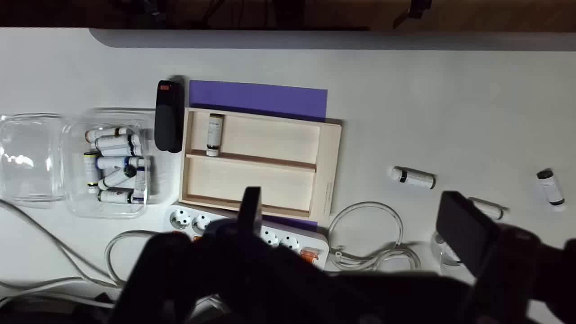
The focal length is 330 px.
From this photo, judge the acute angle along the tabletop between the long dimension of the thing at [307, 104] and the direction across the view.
5°
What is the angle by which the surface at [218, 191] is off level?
1°
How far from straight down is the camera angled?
9°
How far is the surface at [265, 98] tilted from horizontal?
0°
